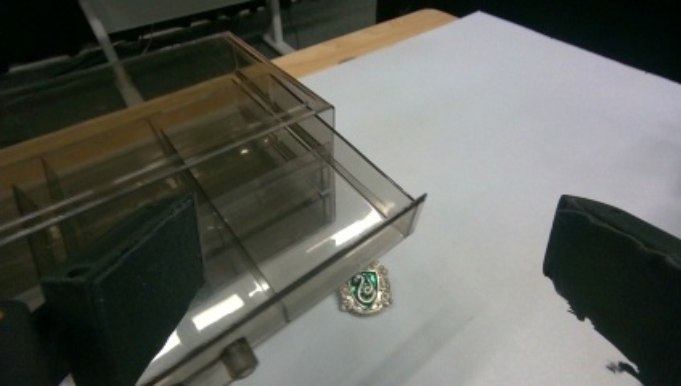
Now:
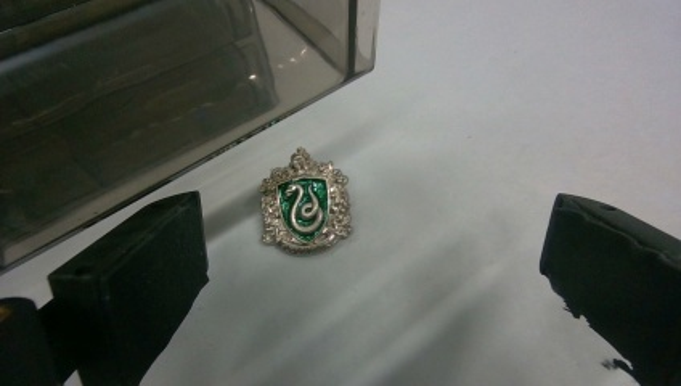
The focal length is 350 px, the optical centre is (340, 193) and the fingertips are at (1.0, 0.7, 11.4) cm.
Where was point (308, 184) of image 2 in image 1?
[367, 275]
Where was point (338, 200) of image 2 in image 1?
[383, 283]
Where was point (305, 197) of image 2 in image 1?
[365, 282]
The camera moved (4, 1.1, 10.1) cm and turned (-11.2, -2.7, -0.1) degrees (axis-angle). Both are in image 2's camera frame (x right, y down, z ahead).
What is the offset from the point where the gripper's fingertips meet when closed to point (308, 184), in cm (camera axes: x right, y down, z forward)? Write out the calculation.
Match in image 1: (367, 275)
Lens distortion: small
With the camera's turn undone = (367, 275) rotated by (11.2, 2.7, 0.1) degrees = (383, 205)
Shift in x = 383 - 308 = 75 px
Pixels from centre = 383 - 340 = 43 px
Depth = (focal length × move right - pixels from centre × move ahead) / shift = (350 × 4 - 43 × 10.1) / 75 = (1400 - 434.3) / 75 = 965.7 / 75 = 12.9 cm
Right of the camera = (x - centre x) × depth / focal length = (308 - 340) × 12.9 / 350 = -1.2 cm
Down from the camera = (y - centre y) × depth / focal length = (184 - 193) × 12.9 / 350 = -0.3 cm
Offset = (right, down, depth) - fingertips = (-1.2, -0.3, 12.9) - (1.0, 0.7, 11.4) = (-2.2, -1.0, 1.5) cm
Would closing now pinch that exact spot? no
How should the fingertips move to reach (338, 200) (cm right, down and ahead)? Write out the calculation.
Match in image 1: (383, 283)
Lens distortion: small
With the camera's turn undone = (383, 283) rotated by (11.2, 2.7, 0.1) degrees = (398, 213)
Shift in x = 398 - 338 = 60 px
Pixels from centre = 398 - 340 = 58 px
Depth = (focal length × move right - pixels from centre × move ahead) / shift = (350 × 4 - 58 × 10.1) / 60 = (1400 - 585.8) / 60 = 814.2 / 60 = 13.6 cm
Right of the camera = (x - centre x) × depth / focal length = (338 - 340) × 13.6 / 350 = -0.1 cm
Down from the camera = (y - centre y) × depth / focal length = (200 - 193) × 13.6 / 350 = 0.3 cm
Offset = (right, down, depth) - fingertips = (-0.1, 0.3, 13.6) - (1.0, 0.7, 11.4) = (-1.1, -0.4, 2.2) cm
Would closing now pinch that exact spot? no
